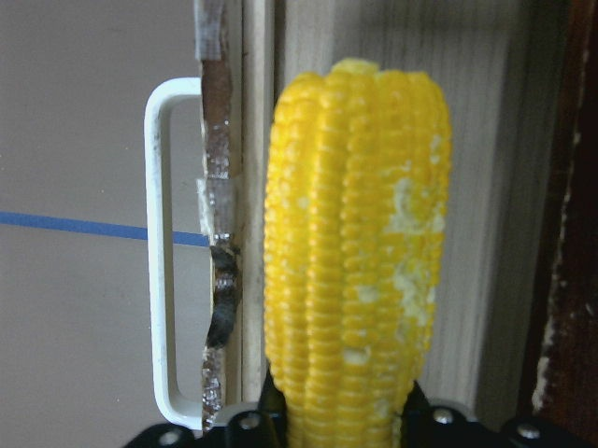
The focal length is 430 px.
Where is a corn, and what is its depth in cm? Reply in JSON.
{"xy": [360, 165], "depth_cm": 10.5}
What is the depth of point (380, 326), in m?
0.116
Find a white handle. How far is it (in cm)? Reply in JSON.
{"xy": [181, 411], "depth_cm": 21.7}
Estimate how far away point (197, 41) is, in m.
0.145
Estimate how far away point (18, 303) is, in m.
0.361
